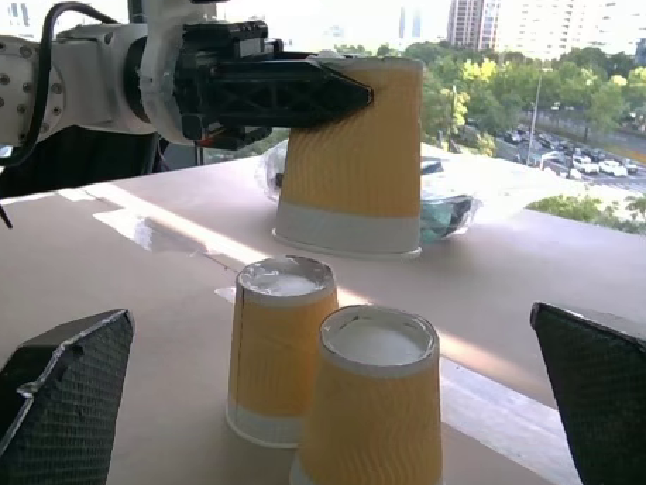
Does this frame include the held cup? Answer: Yes
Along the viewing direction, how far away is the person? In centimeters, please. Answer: Not in view
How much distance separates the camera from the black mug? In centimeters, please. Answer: Black mug not found
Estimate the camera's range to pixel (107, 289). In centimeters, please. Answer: 45.8 cm
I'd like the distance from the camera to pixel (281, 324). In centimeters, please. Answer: 27.9 cm
